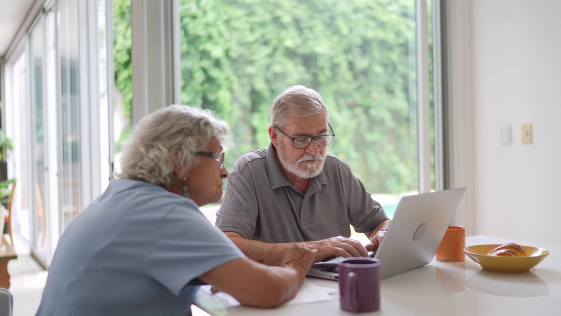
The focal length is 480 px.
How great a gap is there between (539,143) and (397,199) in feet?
19.6

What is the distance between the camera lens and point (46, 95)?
4.60m

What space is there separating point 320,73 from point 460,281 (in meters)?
7.83

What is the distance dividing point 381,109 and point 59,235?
6.37 m

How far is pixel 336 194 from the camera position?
1.72 m

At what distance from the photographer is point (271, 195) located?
5.29 ft

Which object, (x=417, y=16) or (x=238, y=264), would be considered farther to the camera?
(x=417, y=16)

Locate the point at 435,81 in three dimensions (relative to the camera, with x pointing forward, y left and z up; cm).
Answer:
(296, -96, 47)

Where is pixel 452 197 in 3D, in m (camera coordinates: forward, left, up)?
(1.22, -0.44, -0.10)

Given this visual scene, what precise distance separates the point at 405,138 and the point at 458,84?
6.02 metres

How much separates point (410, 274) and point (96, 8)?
9.99ft

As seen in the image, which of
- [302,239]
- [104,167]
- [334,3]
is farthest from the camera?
[334,3]

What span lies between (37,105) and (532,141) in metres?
4.87

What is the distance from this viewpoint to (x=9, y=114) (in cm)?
755

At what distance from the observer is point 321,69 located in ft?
28.7

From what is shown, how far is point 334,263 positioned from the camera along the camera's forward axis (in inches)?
49.6

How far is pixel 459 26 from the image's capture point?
2.81m

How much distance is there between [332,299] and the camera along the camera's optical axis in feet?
3.29

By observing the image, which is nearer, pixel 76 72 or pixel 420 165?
pixel 420 165

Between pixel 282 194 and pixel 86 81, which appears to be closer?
pixel 282 194

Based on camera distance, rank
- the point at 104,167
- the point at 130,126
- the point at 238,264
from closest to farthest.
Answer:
the point at 238,264, the point at 130,126, the point at 104,167

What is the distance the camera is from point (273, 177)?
1.63 m

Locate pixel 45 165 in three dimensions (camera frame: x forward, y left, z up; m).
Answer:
(4.68, 2.30, -0.07)
